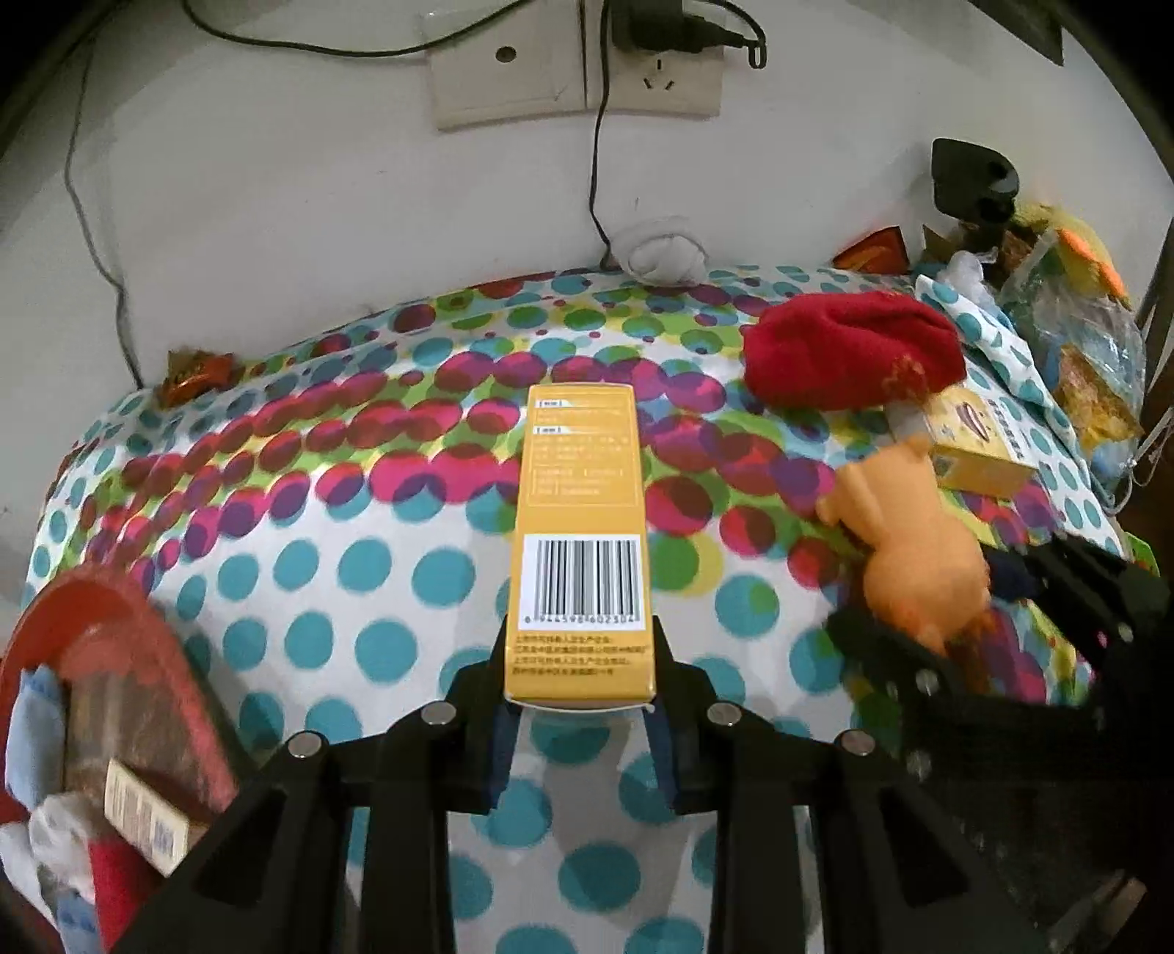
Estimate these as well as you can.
Input: Using the toy as the anchor, which vertical direction in the image is the red cloth at <825, 352>? Answer up or down.
Output: up
Input: The red cloth at <825, 352> doesn't move. Which way, right or left, does the small carton at <580, 604> need to travel in the image to reach it?
Output: right
Input: The toy is fixed in place; which horizontal direction should the small carton at <580, 604> be shifted to reach it?
Output: right
Input: Is the red cloth at <825, 352> closer to the camera than the small carton at <580, 604>? Answer closer if so, farther if not.
Output: farther
Input: Hey, quick question: would the small carton at <580, 604> be too wide for the gripper if the fingers open to 0.015 m? Answer yes or no.
Output: yes
Input: Can you tell whether the toy is farther from the camera or closer to it than the red cloth at <825, 352>?
Output: closer
